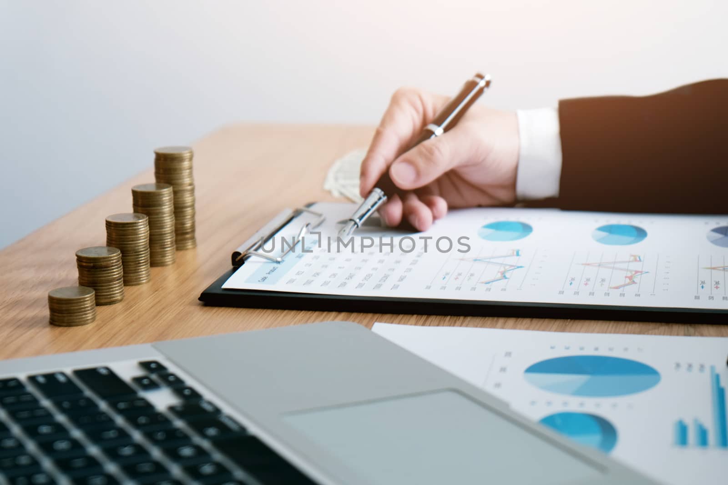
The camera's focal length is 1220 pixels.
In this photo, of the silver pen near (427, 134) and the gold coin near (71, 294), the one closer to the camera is the gold coin.
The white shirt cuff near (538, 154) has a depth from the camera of 89 cm.
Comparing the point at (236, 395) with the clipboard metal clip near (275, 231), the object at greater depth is the clipboard metal clip near (275, 231).
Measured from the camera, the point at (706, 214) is 83 cm away.
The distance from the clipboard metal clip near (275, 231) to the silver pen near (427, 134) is 15 cm.
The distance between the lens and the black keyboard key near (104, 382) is 55 cm.
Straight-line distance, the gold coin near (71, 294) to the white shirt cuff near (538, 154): 38 cm.
